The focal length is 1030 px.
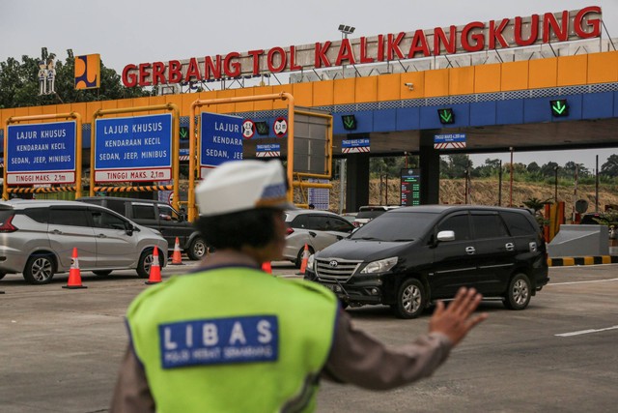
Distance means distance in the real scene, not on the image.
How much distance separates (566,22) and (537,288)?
2590cm

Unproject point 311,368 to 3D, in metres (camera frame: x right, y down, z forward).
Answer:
(0.01, 0.41, 2.61)

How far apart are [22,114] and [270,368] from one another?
187 ft

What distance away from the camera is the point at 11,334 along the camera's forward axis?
39.6 feet

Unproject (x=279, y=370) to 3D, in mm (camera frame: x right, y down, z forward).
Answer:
(-73, 409, 2561)

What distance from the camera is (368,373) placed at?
8.77 ft

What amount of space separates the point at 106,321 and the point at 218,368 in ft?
37.0

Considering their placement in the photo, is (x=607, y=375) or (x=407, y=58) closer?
(x=607, y=375)

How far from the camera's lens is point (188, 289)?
258 centimetres

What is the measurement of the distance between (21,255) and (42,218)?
1.00 m

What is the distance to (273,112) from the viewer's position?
4578 centimetres

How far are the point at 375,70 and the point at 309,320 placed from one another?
43.1m

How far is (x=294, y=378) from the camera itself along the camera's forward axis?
258cm

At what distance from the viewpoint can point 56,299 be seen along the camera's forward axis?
16.5m

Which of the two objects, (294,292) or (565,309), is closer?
(294,292)

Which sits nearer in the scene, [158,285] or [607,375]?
[158,285]

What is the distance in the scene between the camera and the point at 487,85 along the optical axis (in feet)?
131

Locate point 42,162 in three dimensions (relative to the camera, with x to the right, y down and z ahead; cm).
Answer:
(-849, -138, 3266)

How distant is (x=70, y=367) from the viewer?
969cm

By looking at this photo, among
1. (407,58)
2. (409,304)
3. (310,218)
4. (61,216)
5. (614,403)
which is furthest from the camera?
(407,58)

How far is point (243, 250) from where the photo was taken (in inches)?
106

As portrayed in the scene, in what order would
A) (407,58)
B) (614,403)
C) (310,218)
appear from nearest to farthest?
(614,403) → (310,218) → (407,58)

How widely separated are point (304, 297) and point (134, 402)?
509 millimetres
